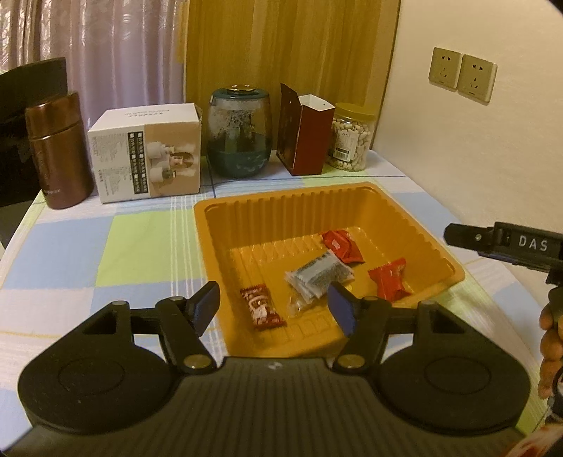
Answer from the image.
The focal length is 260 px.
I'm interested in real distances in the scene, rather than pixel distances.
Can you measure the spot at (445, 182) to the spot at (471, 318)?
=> 33.2 cm.
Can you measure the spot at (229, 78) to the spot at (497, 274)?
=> 64.0 cm.
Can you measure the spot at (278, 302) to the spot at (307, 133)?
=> 31.9 cm.
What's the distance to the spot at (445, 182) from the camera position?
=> 49.0 cm.
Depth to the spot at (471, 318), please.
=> 26.7 cm.
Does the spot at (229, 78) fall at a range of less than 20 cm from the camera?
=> No.
